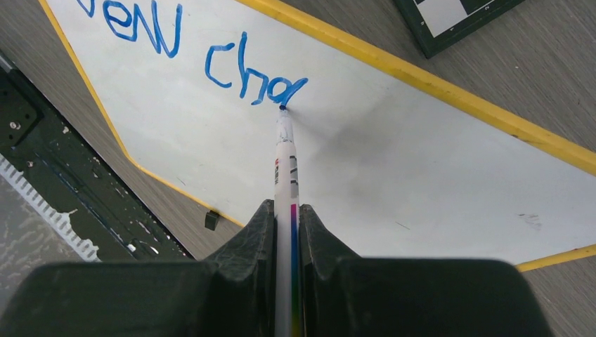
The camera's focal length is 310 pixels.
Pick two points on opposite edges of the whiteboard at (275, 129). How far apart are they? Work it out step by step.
Real size ≈ 33.7 cm
Edge pixels: (59, 25), (540, 257)
Size in the image = √((540 - 59)² + (257 - 25)²) = 534 px
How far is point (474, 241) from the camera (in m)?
0.19
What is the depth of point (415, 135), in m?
0.14
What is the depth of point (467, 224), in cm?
17.6
